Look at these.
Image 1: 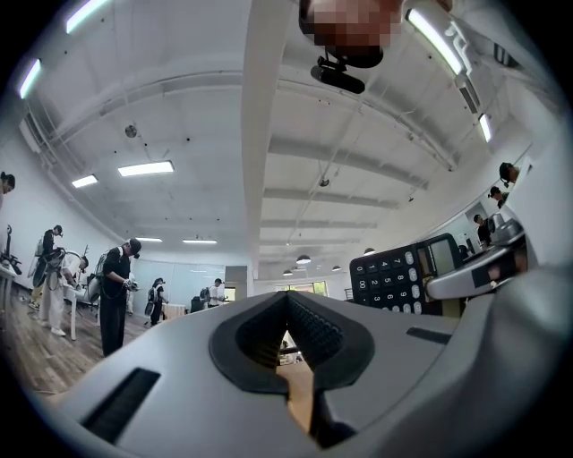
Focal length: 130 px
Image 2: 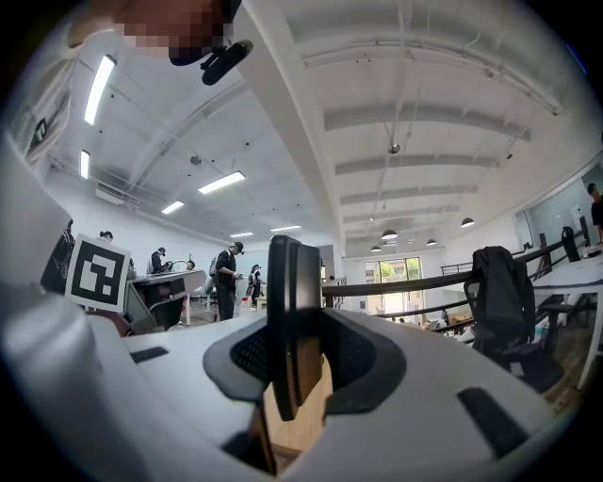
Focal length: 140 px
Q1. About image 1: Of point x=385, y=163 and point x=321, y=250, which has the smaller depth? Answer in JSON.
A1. {"estimate": "point x=385, y=163"}

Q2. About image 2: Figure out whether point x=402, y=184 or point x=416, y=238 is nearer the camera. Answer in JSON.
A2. {"estimate": "point x=402, y=184"}

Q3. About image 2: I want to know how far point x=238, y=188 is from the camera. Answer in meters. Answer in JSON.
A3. {"estimate_m": 4.23}

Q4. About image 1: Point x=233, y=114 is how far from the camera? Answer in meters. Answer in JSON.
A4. {"estimate_m": 1.87}

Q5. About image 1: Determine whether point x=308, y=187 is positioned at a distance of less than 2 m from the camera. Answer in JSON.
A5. {"estimate": false}

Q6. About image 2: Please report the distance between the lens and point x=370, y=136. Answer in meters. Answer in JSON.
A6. {"estimate_m": 2.53}

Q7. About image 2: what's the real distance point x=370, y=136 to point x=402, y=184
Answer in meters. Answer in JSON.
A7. {"estimate_m": 2.38}

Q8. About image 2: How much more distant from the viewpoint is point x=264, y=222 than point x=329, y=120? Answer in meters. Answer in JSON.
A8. {"estimate_m": 4.83}

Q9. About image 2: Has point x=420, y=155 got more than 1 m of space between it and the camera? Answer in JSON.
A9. {"estimate": true}

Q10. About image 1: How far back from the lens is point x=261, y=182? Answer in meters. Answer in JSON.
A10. {"estimate_m": 1.31}

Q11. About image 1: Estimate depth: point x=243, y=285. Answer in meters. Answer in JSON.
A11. {"estimate_m": 5.50}

